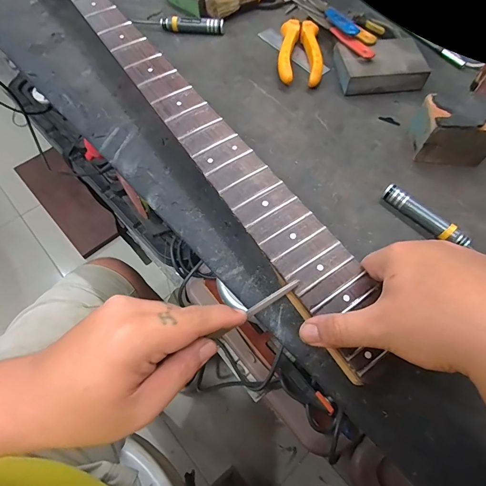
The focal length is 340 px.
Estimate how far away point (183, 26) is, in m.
0.47
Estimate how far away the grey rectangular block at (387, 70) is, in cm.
43.0
